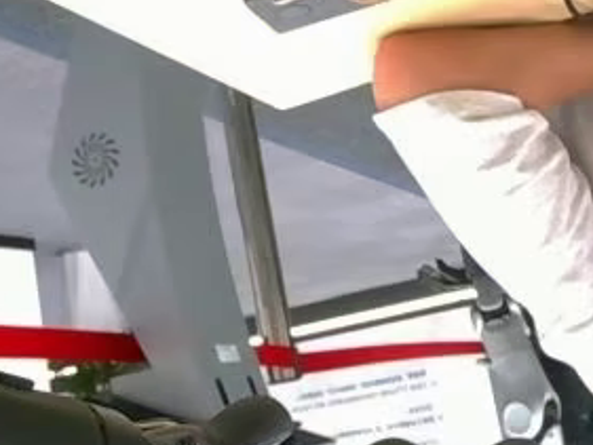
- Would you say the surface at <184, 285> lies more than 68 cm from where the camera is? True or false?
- true
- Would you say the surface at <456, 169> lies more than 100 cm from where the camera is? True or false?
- false
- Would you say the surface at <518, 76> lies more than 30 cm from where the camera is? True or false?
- true
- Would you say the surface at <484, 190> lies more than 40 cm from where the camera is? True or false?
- true
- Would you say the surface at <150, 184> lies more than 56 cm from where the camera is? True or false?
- true
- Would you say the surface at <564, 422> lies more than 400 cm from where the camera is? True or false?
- false
